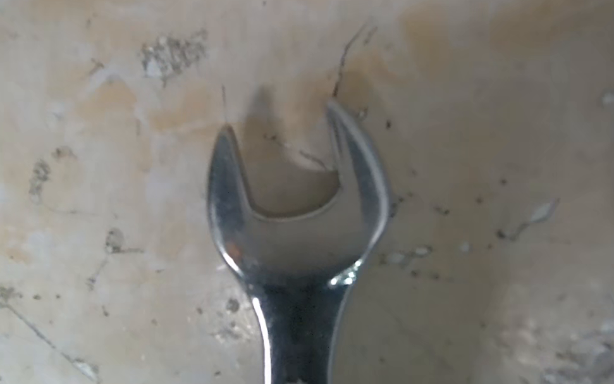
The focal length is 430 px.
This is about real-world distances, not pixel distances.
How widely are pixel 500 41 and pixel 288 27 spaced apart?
3.5 centimetres

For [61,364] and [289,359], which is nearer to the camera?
[289,359]

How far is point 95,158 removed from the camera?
89 millimetres

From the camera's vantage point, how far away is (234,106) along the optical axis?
0.08 m

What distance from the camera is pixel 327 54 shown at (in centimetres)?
7.9

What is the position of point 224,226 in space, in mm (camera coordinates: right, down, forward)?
(-16, 6, 79)

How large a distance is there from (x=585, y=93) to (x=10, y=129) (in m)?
0.11

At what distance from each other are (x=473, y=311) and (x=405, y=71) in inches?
1.74

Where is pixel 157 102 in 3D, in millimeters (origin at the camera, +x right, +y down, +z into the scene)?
(-30, -16, 85)

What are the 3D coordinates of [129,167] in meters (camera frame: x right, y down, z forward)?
(-0.038, -0.005, 0.089)

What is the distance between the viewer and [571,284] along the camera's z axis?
0.265 ft

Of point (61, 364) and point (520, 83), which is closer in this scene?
point (520, 83)

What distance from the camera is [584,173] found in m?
0.08

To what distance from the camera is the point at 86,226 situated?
0.09 metres

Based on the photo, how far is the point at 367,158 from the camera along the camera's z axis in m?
0.08

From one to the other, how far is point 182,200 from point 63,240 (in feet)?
0.11

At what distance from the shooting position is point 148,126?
0.09 meters

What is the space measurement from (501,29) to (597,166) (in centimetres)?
2.7

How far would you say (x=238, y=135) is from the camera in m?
0.08

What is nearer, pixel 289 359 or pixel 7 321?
pixel 289 359
